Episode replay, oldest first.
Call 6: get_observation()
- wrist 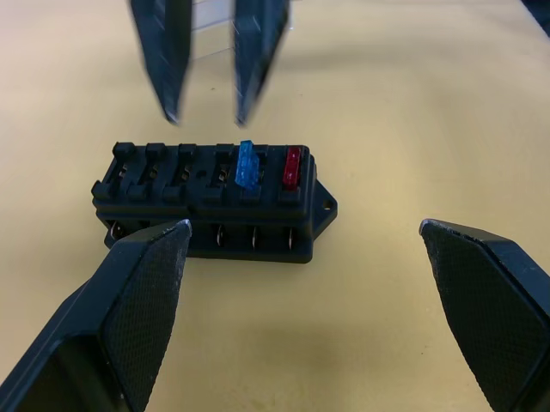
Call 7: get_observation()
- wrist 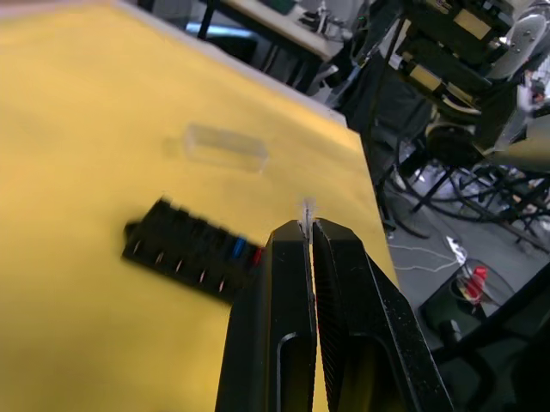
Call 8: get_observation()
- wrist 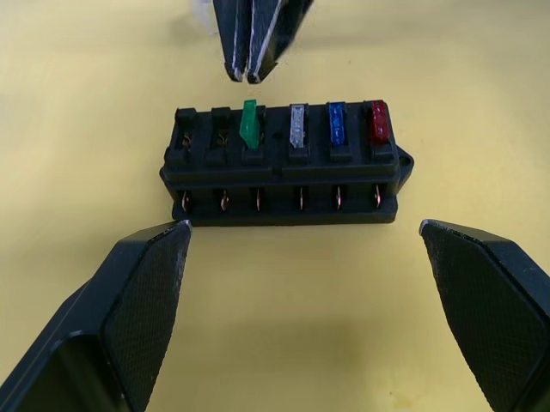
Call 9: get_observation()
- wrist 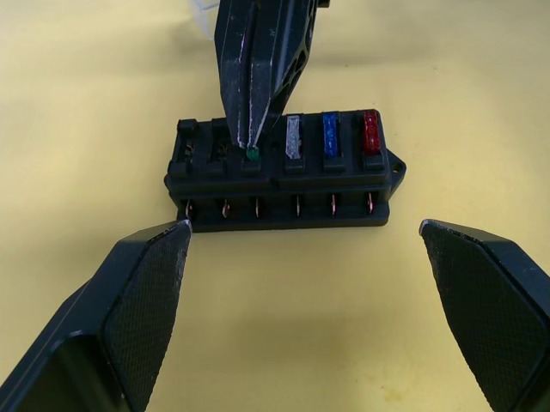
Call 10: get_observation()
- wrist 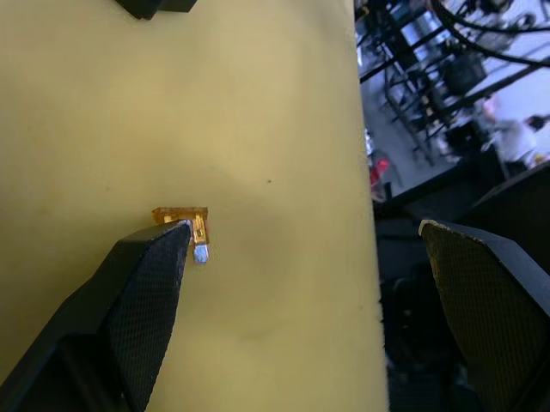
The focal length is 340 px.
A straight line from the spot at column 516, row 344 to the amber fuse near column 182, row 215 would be 9.0 cm long.
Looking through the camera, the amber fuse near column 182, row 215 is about 10.7 cm away.
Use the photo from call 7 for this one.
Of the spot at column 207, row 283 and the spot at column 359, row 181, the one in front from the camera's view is the spot at column 207, row 283.
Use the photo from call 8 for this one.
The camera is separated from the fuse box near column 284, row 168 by 12.8 cm.
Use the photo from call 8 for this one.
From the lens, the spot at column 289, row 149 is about 12.8 cm away.
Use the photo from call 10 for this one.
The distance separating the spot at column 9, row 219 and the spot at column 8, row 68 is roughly 4.2 cm.
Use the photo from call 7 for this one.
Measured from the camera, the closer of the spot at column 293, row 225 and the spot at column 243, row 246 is the spot at column 293, row 225.
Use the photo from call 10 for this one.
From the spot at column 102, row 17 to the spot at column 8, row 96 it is 4.8 cm.
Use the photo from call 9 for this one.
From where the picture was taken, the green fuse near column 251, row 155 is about 13.4 cm away.
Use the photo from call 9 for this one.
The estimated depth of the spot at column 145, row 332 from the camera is 7.0 cm.
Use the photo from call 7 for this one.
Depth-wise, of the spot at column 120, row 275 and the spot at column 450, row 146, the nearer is the spot at column 120, row 275.
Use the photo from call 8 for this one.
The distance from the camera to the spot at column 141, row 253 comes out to 7.0 cm.
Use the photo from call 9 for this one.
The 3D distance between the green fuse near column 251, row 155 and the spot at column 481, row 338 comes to 9.5 cm.
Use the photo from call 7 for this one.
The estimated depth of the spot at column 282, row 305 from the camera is 6.0 cm.
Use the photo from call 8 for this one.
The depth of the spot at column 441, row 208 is 14.1 cm.
